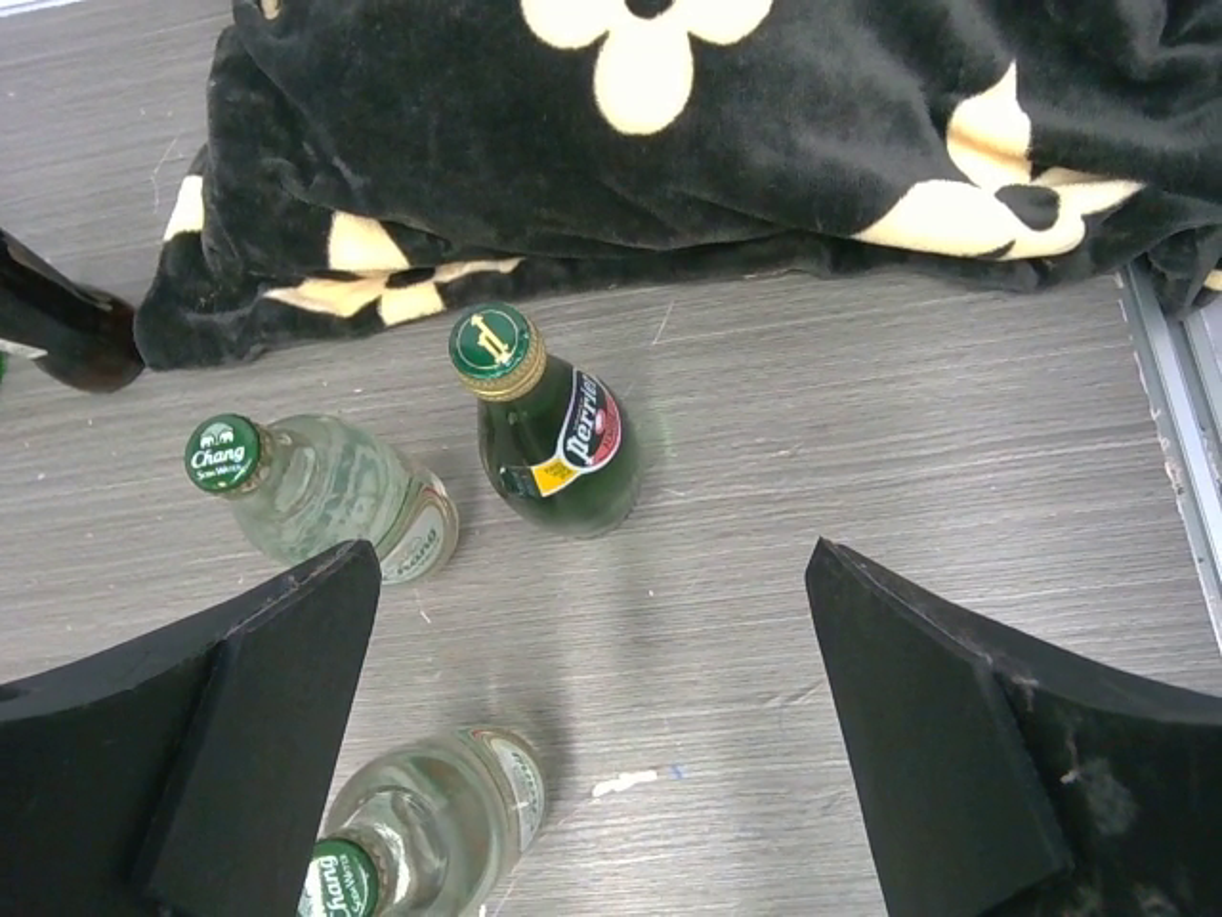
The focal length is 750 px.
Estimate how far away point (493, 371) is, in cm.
21.9
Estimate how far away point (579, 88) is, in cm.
31.7
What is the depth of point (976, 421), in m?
0.379
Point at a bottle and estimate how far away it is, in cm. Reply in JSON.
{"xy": [554, 440], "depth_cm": 26.8}
